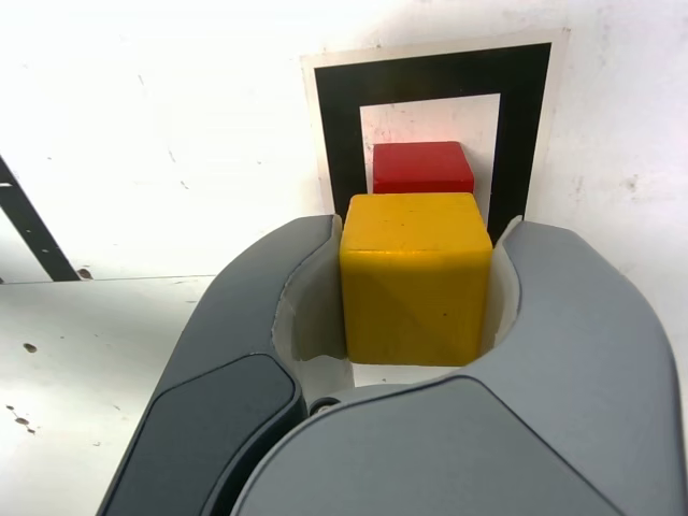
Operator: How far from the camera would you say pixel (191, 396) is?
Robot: From where the picture was taken, pixel (191, 396) is about 0.070 meters away.
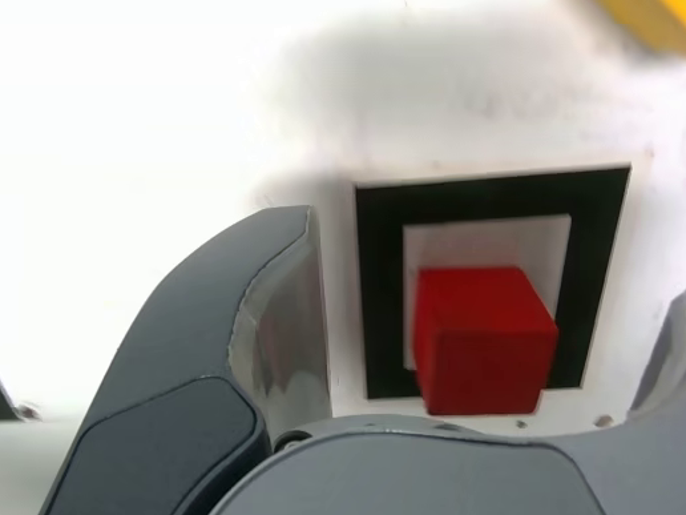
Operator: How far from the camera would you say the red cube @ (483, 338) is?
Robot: From where the picture was taken, the red cube @ (483, 338) is about 0.174 meters away.
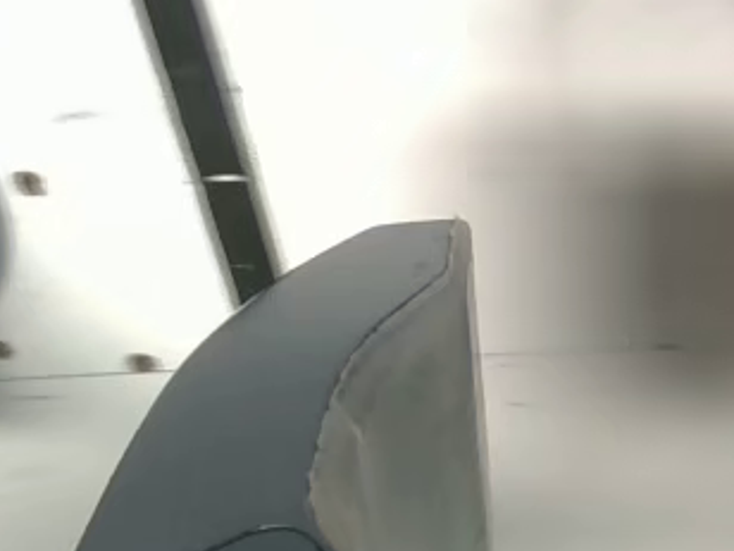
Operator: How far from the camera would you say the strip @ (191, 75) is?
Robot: From where the picture was taken, the strip @ (191, 75) is about 0.267 meters away.
